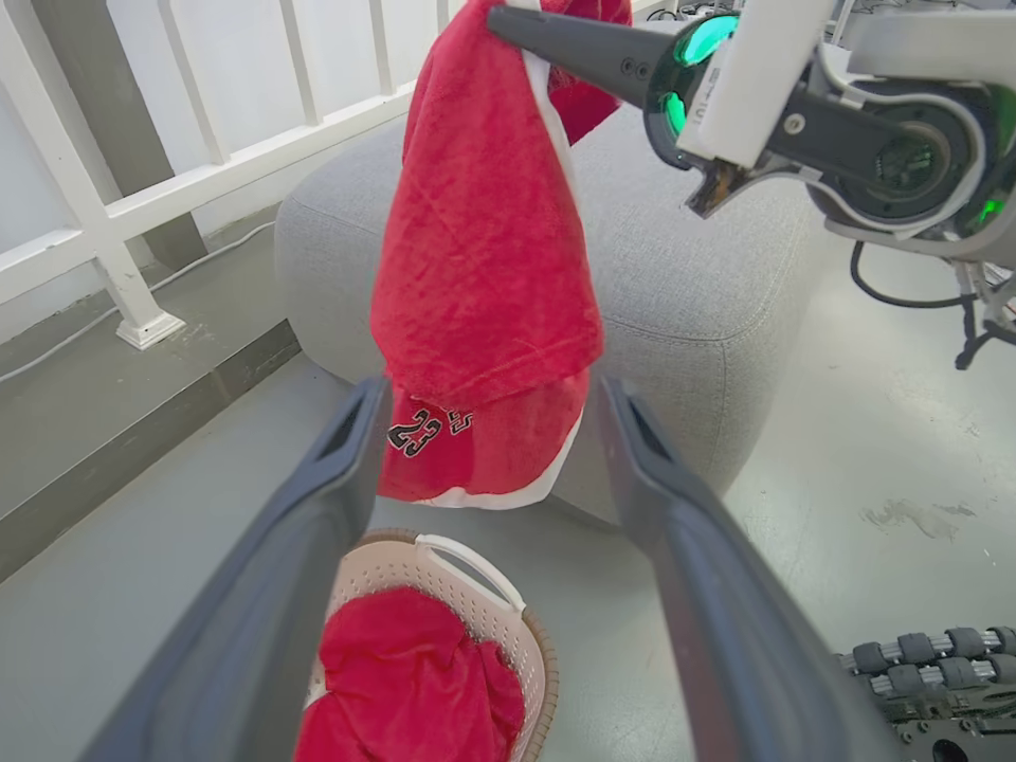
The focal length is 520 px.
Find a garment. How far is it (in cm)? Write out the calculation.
Position in the image: (484, 313)
Edges: (383, 248), (586, 260)
Span in pixels = √((586 − 383)² + (260 − 248)²) = 203 px
True span ≈ 8.3 cm
Distance = focal length × true span / span in pixels = 520 × 8.3 / 203 = 21.3 cm
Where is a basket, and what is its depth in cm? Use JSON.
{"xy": [395, 559], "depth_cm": 47.4}
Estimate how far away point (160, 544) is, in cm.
60.3
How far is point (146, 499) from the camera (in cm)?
64.5
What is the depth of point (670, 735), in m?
0.47
